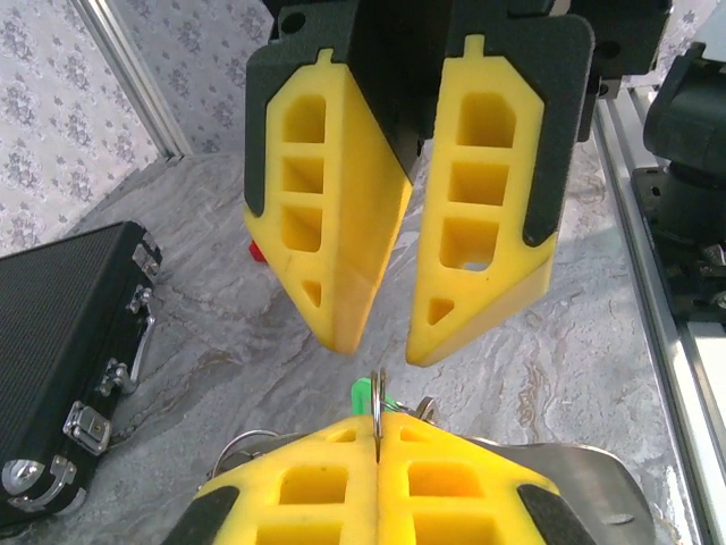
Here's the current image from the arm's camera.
farther one between point (x=159, y=374) and point (x=70, y=354)	Point (x=159, y=374).
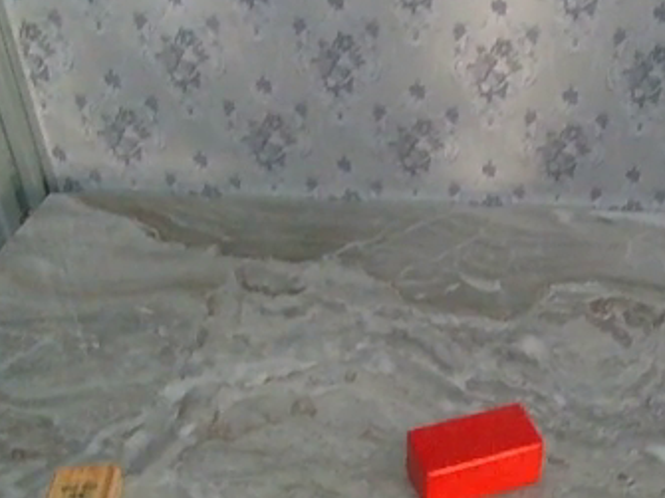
farther one between point (x=576, y=171) and point (x=253, y=451)	Point (x=576, y=171).
